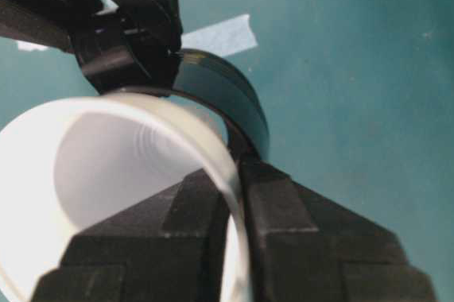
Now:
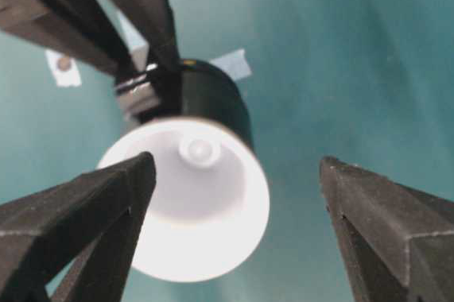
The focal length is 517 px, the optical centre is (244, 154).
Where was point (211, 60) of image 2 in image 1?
[210, 28]
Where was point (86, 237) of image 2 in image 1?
on the gripper
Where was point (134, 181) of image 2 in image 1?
on the gripper
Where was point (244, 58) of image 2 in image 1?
[248, 24]
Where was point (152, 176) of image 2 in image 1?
on the gripper
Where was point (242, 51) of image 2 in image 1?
[246, 16]
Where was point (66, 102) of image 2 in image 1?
[31, 72]
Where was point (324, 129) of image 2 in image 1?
[343, 117]
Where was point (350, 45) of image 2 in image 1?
[380, 17]
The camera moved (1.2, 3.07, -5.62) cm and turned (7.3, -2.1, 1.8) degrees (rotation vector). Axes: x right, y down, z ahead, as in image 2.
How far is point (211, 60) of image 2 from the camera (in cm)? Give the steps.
In image 1: (210, 28)
Lens distortion: small
Corrected for the turn = (210, 28) rotated by (-7.3, 2.1, -1.8) degrees = (227, 97)
Parallax in y = 97 - 60 = 37 px
Pixels from centre = 97 - 154 = -57 px
Depth = (focal length * move down - pixels from centre * move ahead) / parallax = (517 * 3.07 - (-57) * (-5.62)) / 37 = (1587.19 - 320.34) / 37 = 1266.85 / 37 = 34.2 cm
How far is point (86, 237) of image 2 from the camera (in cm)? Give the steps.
In image 1: it moves with the camera, so can't triangulate
Depth ~ 10.6 cm
